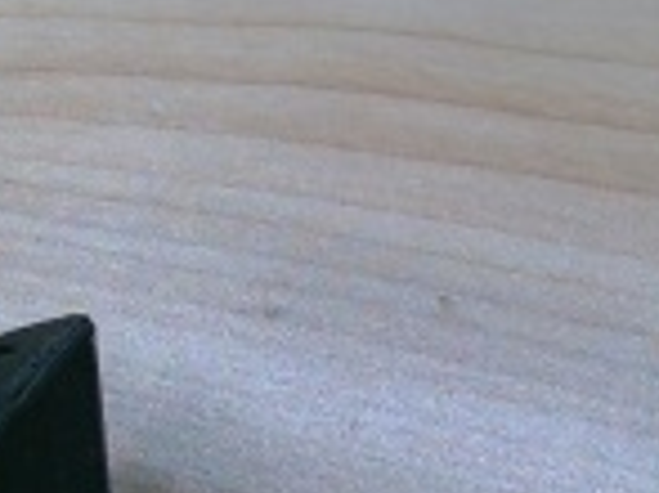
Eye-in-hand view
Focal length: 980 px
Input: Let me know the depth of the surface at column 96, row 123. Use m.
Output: 0.131 m
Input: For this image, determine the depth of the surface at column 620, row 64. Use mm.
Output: 133 mm
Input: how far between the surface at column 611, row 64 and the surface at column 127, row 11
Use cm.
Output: 6.8 cm
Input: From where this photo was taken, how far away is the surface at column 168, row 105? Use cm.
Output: 13.2 cm
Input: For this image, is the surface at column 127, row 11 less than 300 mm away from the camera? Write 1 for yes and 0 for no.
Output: 1
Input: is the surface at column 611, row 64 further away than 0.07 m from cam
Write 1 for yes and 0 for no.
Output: 1
